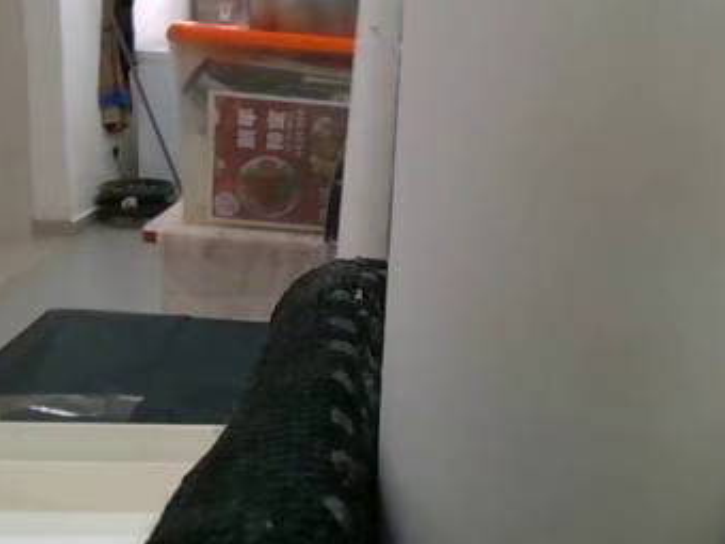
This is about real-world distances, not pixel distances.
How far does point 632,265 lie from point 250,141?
48.45 inches

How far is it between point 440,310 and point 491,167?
10mm

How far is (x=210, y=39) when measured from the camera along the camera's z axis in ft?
4.031

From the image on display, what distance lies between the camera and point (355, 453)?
0.063 metres

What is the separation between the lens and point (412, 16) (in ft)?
0.204

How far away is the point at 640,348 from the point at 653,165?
0.48 inches

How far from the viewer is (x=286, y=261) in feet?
4.180

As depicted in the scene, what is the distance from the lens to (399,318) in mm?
63

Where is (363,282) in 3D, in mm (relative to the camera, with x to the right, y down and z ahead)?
(0, 1, 78)

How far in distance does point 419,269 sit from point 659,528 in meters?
0.024

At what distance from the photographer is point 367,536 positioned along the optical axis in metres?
0.062

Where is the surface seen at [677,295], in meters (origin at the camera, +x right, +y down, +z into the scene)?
(0.021, 0.002, 0.055)

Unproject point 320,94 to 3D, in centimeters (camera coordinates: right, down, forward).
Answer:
(-5.8, -25.5, 124.2)

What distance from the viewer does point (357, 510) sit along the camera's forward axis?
0.198 feet

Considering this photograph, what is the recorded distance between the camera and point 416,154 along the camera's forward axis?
0.061 meters

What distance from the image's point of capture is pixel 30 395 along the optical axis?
77.4cm
